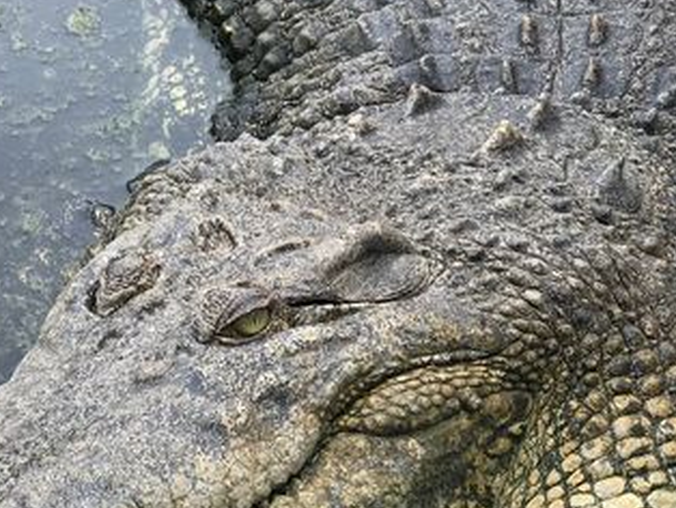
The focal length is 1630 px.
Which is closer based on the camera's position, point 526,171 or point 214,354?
point 214,354

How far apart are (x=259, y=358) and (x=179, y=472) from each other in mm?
292

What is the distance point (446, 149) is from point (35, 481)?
1.28 m

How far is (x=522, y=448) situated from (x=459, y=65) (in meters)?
1.10

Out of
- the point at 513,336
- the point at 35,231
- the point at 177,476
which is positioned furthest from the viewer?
the point at 35,231

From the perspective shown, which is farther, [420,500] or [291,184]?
[291,184]

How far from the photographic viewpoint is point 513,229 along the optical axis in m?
3.11

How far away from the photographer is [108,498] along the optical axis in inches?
96.3

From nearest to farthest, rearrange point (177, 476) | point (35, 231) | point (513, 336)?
1. point (177, 476)
2. point (513, 336)
3. point (35, 231)

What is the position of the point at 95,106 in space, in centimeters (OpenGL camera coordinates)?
(-66, 40, -442)

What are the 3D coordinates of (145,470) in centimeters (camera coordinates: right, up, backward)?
(-30, -34, -250)

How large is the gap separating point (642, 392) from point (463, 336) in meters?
0.39

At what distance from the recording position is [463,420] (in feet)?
9.47

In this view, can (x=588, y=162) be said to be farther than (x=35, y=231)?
No

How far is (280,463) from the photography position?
8.62ft

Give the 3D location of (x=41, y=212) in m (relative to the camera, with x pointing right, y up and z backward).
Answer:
(-0.75, 0.11, -4.11)

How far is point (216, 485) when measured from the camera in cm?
254

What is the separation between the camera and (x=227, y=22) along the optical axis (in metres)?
4.62

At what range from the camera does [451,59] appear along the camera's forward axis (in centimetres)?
378

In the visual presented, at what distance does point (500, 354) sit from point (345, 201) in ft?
1.65

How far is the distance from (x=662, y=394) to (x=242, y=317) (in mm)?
832

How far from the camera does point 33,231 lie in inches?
160

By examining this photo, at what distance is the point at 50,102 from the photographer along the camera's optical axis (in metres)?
4.40
